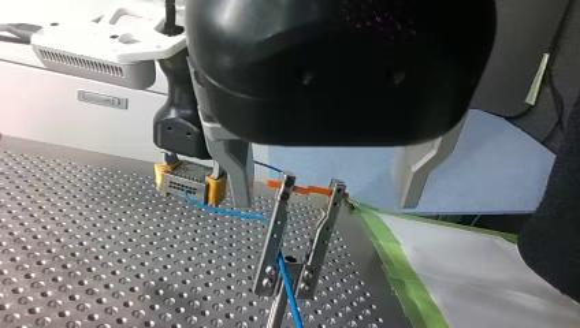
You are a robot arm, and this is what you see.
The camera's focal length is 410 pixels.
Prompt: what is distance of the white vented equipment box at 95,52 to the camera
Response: 9.7 in.

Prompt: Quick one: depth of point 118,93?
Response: 40.9 in.

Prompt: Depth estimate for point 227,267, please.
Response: 16.2 in.

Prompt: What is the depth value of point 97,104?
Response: 40.9 in.

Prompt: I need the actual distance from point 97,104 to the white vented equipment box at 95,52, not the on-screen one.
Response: 34.7 in.

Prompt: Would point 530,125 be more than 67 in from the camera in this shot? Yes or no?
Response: No.

